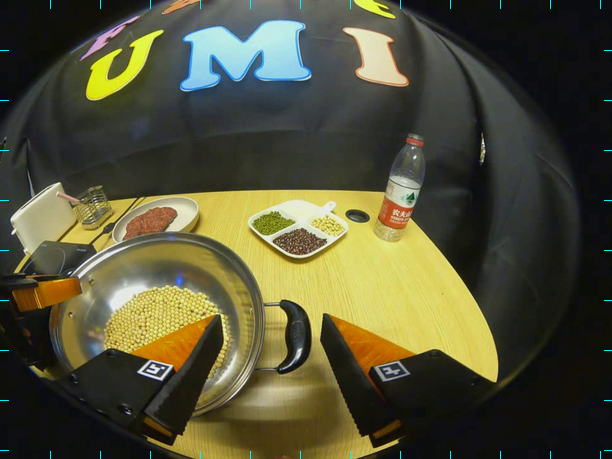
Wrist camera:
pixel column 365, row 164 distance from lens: 58 cm
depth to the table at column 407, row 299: 27 cm
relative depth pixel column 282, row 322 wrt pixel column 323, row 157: -32 cm
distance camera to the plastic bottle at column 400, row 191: 33 cm
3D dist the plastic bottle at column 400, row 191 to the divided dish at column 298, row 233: 21 cm
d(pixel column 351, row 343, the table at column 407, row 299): 21 cm
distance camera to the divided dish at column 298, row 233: 38 cm
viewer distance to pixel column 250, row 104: 43 cm
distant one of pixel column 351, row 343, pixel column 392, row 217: pixel column 392, row 217
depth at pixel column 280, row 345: 20 cm
